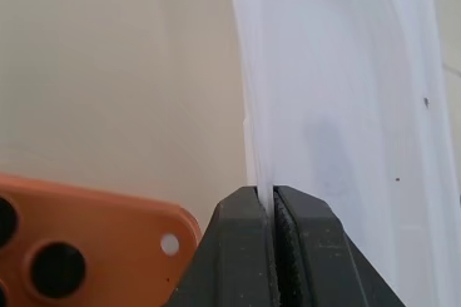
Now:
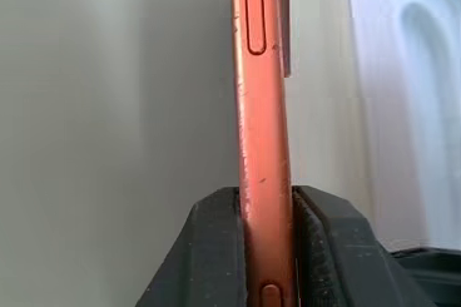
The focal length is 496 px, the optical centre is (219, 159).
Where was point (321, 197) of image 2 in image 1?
on the gripper
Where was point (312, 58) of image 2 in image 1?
hidden
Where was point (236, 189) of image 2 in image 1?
on the gripper
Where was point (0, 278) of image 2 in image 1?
out of view
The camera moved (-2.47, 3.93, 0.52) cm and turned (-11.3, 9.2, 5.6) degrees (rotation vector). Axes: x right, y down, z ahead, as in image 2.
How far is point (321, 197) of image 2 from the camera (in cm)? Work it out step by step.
Match in image 1: it moves with the camera, so can't triangulate
Estimated depth ≈ 8.6 cm
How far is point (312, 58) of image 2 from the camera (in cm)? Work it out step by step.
Match in image 1: hidden, so can't triangulate
Estimated depth ≈ 20.7 cm
